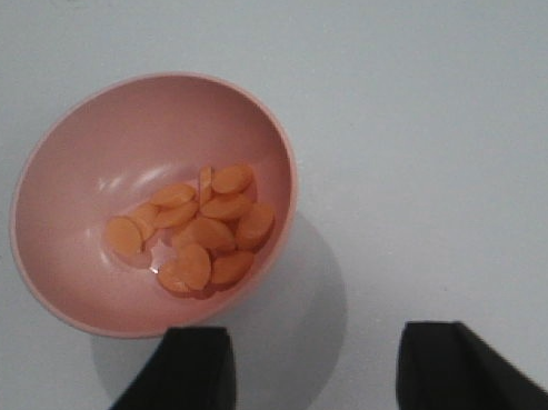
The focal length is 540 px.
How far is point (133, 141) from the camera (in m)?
0.29
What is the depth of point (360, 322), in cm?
27.9
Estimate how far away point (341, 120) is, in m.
0.33
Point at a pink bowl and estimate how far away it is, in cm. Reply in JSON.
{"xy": [143, 135], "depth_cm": 29.3}
